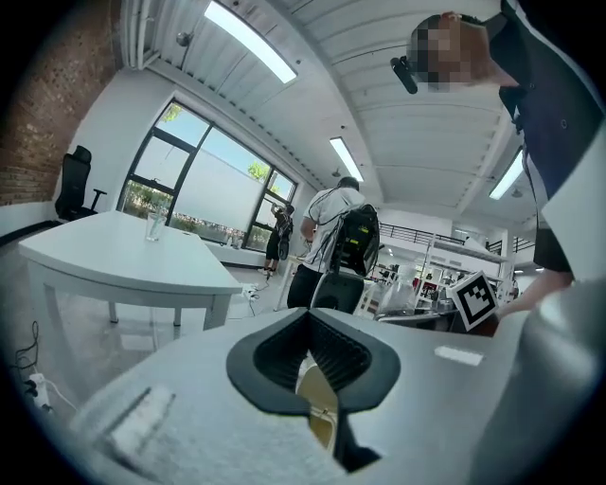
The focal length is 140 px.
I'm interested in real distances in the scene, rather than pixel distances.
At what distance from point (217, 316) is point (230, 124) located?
2.948 meters

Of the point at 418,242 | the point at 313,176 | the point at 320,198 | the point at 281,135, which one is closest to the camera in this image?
the point at 320,198

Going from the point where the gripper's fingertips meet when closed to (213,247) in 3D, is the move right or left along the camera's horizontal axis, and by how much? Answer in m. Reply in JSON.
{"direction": "left", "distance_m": 1.688}

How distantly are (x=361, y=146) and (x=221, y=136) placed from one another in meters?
2.520

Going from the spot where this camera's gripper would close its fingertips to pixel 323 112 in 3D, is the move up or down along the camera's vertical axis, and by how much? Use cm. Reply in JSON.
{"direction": "up", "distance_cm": 186.9}

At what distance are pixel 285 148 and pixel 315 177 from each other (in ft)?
4.152

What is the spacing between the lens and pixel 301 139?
2423 millimetres

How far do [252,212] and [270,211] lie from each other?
47.7cm

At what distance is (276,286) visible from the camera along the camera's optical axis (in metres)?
2.453

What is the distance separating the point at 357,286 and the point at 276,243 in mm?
2353

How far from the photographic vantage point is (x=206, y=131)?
1.895 meters

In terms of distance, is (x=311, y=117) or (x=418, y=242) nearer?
(x=311, y=117)

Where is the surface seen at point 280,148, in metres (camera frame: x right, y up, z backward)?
(-0.525, 1.949, -2.775)

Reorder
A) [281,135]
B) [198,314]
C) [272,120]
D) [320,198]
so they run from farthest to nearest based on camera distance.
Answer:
[281,135] → [272,120] → [198,314] → [320,198]

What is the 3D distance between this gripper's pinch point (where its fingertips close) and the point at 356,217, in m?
0.707

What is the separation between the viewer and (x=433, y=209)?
2.735m

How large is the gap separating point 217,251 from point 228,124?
91.81 inches

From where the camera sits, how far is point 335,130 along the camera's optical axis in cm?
193.6

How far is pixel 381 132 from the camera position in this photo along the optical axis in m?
1.647

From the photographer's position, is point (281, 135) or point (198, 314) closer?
point (198, 314)

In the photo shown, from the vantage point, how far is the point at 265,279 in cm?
264.1

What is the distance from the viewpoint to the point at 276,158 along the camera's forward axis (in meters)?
2.852

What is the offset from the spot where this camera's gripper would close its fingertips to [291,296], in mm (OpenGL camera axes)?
(-110, -380, -890)

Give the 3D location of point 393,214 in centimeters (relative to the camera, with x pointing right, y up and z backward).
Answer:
(472.1, 126.0, -687.9)

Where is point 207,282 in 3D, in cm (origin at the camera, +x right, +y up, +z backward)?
(-25.6, -11.8, -32.5)

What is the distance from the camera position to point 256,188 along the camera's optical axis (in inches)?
118.93

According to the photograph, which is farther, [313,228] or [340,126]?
[340,126]
